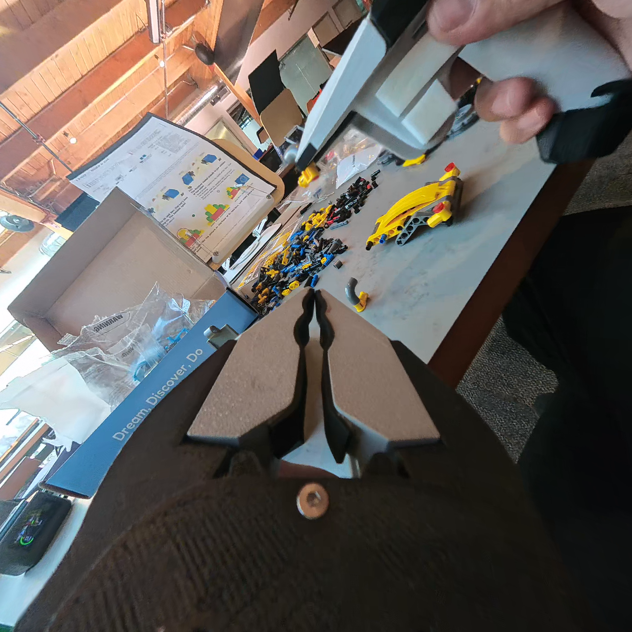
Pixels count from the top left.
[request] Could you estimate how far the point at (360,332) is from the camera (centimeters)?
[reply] Roughly 9.9 cm.
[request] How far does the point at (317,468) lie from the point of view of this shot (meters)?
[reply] The point at (317,468) sits about 0.140 m away.
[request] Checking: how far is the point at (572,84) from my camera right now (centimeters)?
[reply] 12.6 cm.
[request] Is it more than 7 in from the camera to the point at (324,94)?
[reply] No.
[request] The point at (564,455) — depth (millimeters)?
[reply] Its depth is about 185 mm.
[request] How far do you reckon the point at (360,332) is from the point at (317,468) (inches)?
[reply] I get 3.4 in.
